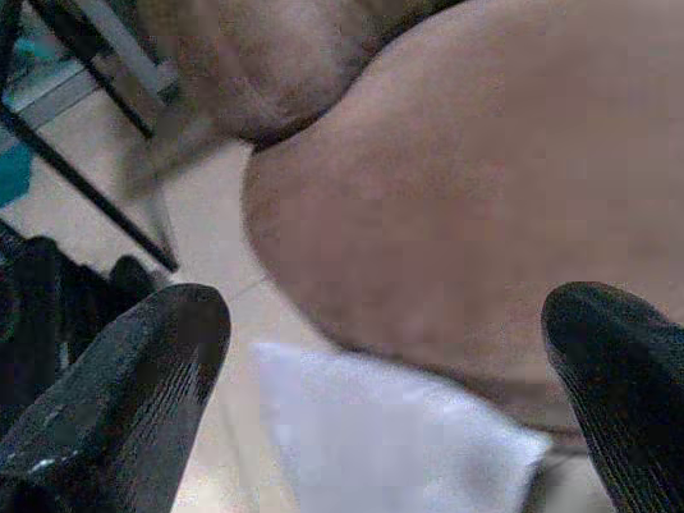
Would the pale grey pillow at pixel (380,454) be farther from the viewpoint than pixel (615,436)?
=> yep
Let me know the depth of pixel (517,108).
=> About 478 mm.
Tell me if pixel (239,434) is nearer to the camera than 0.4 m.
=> nope
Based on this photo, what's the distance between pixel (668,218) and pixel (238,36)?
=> They're about 431 mm apart.
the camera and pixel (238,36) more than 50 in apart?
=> nope
